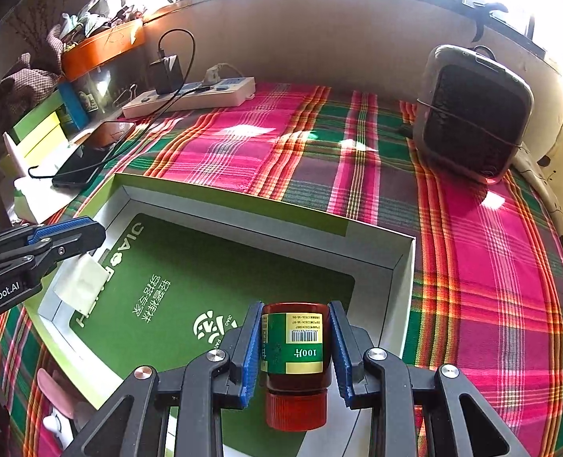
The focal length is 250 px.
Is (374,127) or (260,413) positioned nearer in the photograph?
(260,413)

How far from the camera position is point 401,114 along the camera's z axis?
11.65 inches

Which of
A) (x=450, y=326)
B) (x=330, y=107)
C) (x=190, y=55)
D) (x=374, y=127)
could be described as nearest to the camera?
(x=450, y=326)

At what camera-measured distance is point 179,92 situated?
0.338 m

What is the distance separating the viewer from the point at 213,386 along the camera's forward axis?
6.2 centimetres

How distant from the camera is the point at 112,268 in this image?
0.158m

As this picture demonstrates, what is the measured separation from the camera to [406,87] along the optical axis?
1.071ft

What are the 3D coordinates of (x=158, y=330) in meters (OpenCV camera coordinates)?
(-0.077, 0.061, 0.128)

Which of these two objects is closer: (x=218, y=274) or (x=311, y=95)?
(x=218, y=274)

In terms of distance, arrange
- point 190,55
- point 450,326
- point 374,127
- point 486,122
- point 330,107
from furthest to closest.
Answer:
point 190,55, point 330,107, point 374,127, point 486,122, point 450,326

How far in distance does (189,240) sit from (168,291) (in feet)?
0.134

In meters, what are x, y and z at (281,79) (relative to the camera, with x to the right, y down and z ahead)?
(-0.004, -0.286, 0.407)

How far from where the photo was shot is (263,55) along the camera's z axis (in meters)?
0.382

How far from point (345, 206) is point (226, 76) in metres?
0.338

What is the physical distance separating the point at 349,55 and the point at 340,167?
0.898 feet

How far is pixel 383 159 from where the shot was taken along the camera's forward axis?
22.2cm

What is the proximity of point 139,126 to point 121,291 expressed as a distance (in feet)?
1.020

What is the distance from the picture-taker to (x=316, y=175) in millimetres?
208

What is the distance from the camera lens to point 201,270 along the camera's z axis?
0.154 m

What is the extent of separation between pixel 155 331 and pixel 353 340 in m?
0.118

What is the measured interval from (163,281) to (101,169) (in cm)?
22.9

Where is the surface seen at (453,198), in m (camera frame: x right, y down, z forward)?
(0.158, -0.031, 0.186)
